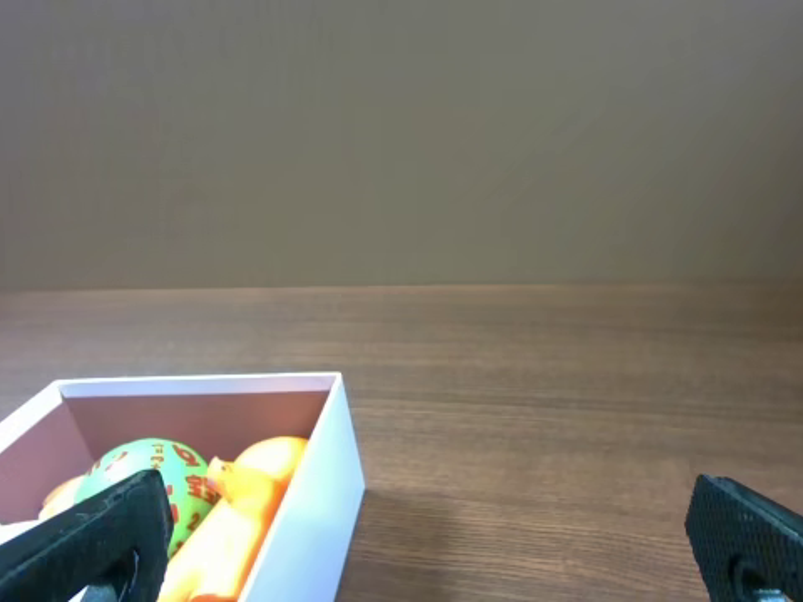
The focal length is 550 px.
sideways alignment to the green ball at (164, 454):
0.142 m left
